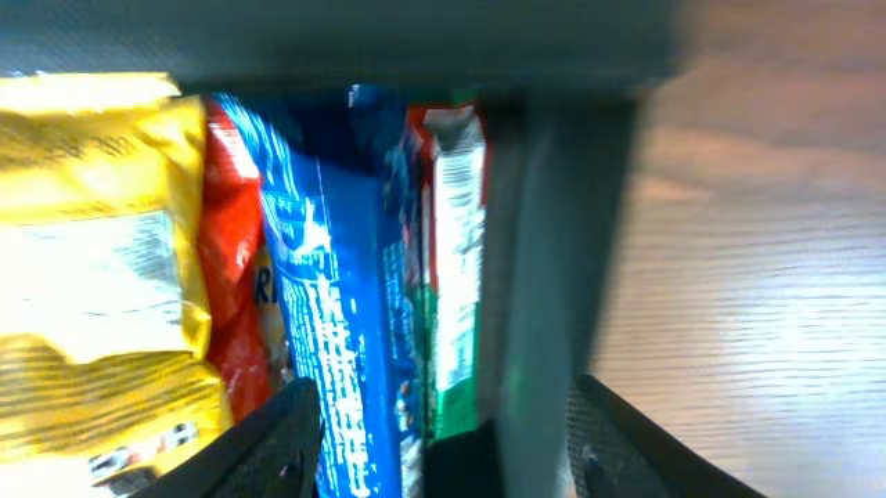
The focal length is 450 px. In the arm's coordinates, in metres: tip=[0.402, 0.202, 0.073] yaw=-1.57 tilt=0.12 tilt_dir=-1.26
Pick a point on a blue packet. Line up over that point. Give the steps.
Blue packet: pixel (339, 205)
Going straight down, the gripper lands at: (422, 298)
Error right in the image ≈ -0.022 m
Error up in the image ≈ 0.034 m
Image right, in the arm's axes = (cos(yaw), sin(yaw)) = (cos(-1.57), sin(-1.57)) = (0.001, -1.000)
Image up, in the arm's axes = (-sin(yaw), cos(yaw)) = (1.000, 0.001)
Move = error right × image right + error up × image up = -0.022 × (0.001, -1.000) + 0.034 × (1.000, 0.001) = (0.034, 0.022) m
Goal = tip + move = (0.402, 0.202) + (0.034, 0.022) = (0.436, 0.224) m
Length of the move = √(0.034² + 0.022²) = 0.040 m
Lined up before moving (within 0.02 m)? 0.040 ≥ 0.02, so no
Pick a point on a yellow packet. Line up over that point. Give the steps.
Yellow packet: pixel (103, 132)
Going straight down, the gripper lands at: (422, 298)
Error right in the image ≈ -0.072 m
Error up in the image ≈ 0.054 m
Image right, in the arm's axes = (cos(yaw), sin(yaw)) = (cos(-1.57), sin(-1.57)) = (0.001, -1.000)
Image up, in the arm's axes = (-sin(yaw), cos(yaw)) = (1.000, 0.001)
Move = error right × image right + error up × image up = -0.072 × (0.001, -1.000) + 0.054 × (1.000, 0.001) = (0.054, 0.072) m
Goal = tip + move = (0.402, 0.202) + (0.054, 0.072) = (0.456, 0.274) m
Length of the move = √(0.054² + 0.072²) = 0.090 m
Lined up before moving (within 0.02 m)? 0.090 ≥ 0.02, so no
